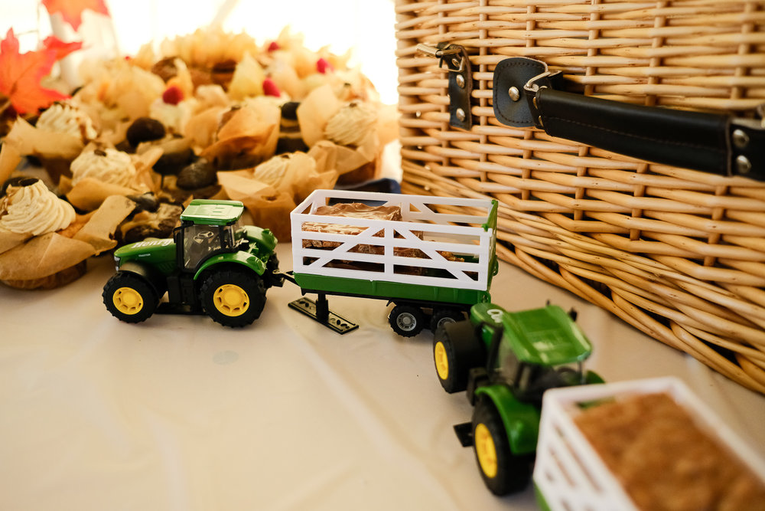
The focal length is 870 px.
**The cupcake with cream frosting at (104, 167) closer than the black leather strap at (637, 130)? Write 1 for yes and 0 for no.**
0

**How far back from the lens is the green toy tractor at (509, 381) (cm)? Just the number.**
51.6

**Pick the farther one: the white toy trailer at (395, 256) or the point at (252, 191).**
point at (252, 191)

**The cupcake at (101, 178) or the chocolate cupcake at (290, 130): which one is nearer the camera?**
cupcake

